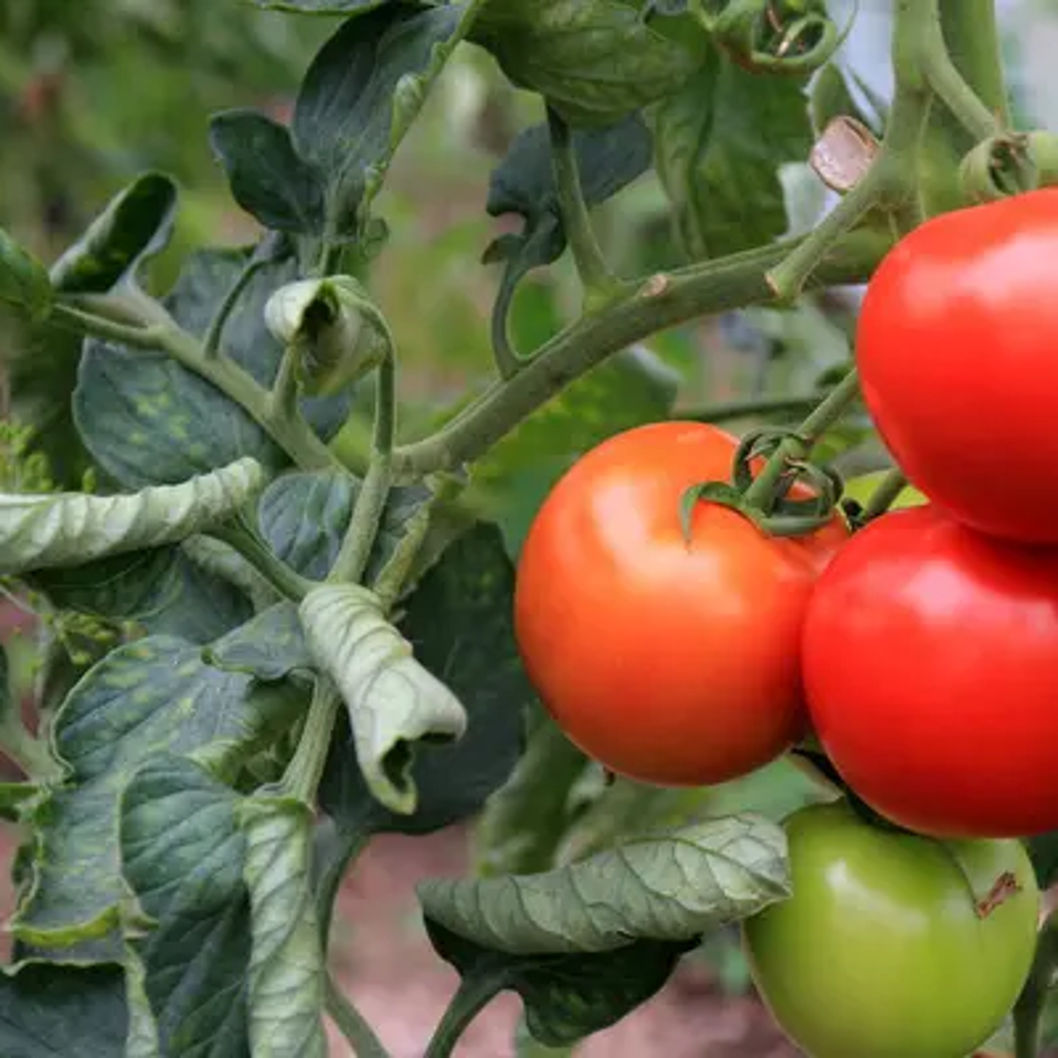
1. Looking at this photo, what's the depth of pixel 641,400? Answer in mm.
about 693 millimeters
2. how far the curled leaf seen at 622,892 from the tomato calyx seen at 784,495
Answer in mm.
about 82 millimeters
3. how far is it the orange tomato seen at 665,612 to pixel 903,540
Answer in mm.
about 48 millimeters
4. Depth of the tomato calyx seen at 784,495 from the viewer? Answer in mm.
about 527 millimeters
5. How far is the orange tomato seen at 665,612 from where the picture was taken? Answer in mm.
about 502 millimeters
